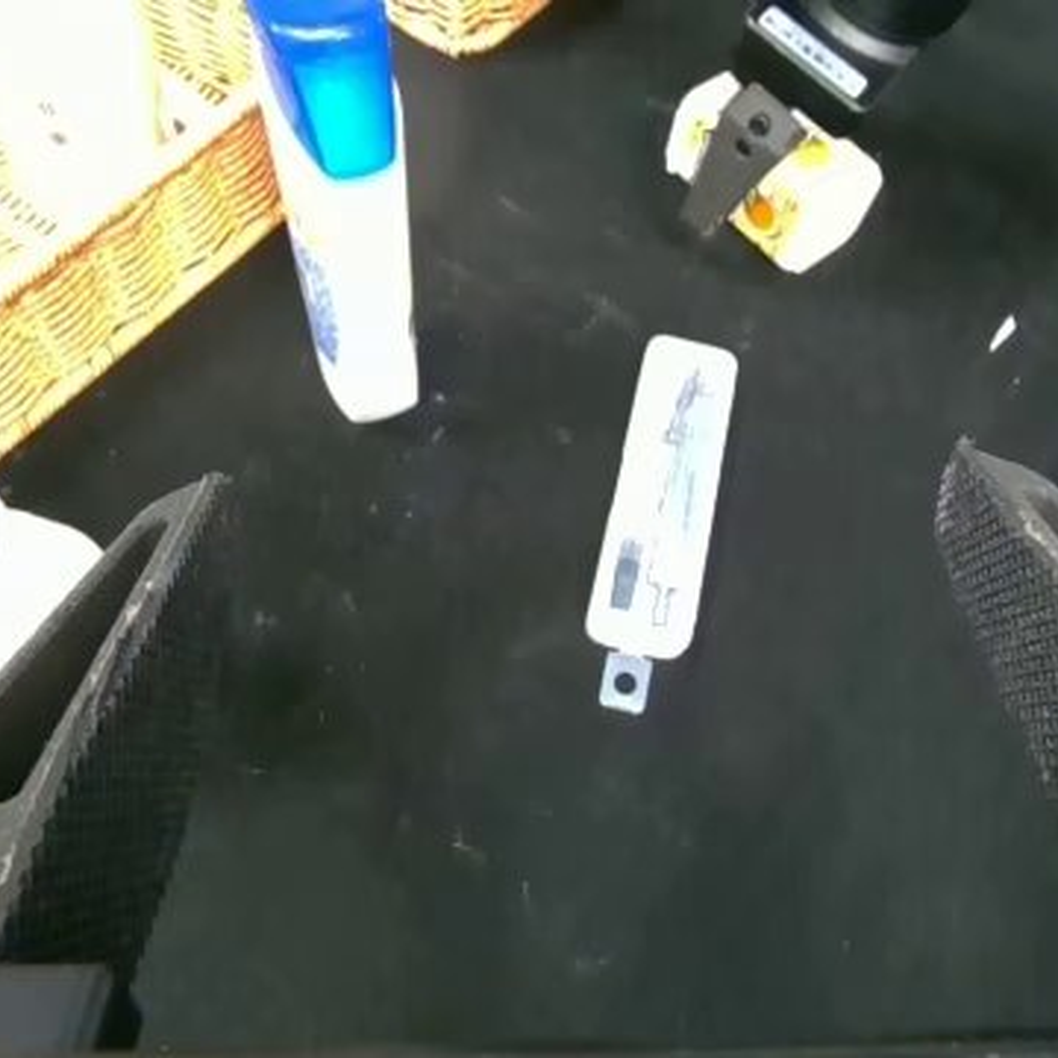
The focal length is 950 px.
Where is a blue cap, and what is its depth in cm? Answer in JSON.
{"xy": [342, 127], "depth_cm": 23.4}
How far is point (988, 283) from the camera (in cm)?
40.5
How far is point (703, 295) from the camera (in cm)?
39.2
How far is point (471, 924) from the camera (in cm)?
28.6
